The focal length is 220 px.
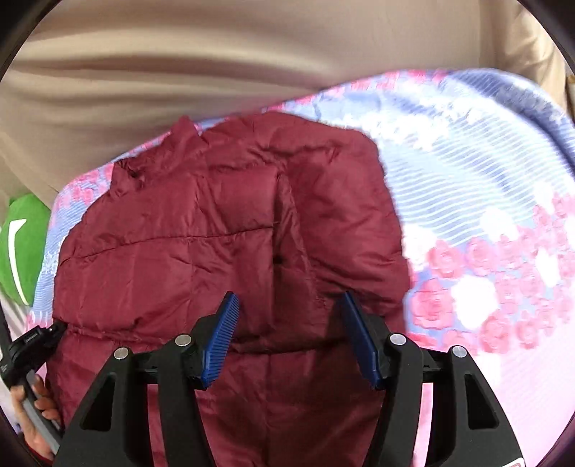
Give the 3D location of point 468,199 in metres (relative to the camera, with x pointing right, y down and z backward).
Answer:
(0.171, -0.041, -0.158)

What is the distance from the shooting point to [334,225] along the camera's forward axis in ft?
0.43

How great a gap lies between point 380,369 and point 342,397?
5.6cm

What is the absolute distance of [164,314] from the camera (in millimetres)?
141

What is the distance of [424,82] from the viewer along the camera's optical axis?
23.5 centimetres

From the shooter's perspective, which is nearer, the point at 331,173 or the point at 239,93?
the point at 331,173

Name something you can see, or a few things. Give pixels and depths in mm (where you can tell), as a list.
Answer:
- green cushion (18, 248)
- bedspread (467, 172): 170 mm
- jacket (186, 251): 155 mm

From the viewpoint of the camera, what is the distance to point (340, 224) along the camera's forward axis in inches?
5.15

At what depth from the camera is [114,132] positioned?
0.951 ft

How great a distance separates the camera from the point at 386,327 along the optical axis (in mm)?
83

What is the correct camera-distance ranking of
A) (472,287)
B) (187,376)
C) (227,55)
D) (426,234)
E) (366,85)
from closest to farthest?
(187,376), (472,287), (426,234), (227,55), (366,85)

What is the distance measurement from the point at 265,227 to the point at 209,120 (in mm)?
297

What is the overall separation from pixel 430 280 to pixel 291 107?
27.9 cm

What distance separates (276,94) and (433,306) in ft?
1.16

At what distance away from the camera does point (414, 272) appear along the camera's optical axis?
148mm

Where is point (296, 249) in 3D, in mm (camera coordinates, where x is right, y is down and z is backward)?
(6, 4, -135)

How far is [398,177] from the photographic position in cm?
19.0

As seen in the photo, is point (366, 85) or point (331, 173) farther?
point (366, 85)
